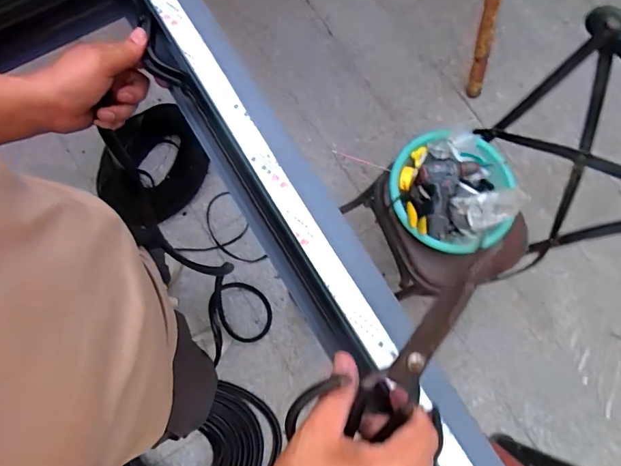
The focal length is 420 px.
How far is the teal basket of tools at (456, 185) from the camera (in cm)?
103.2
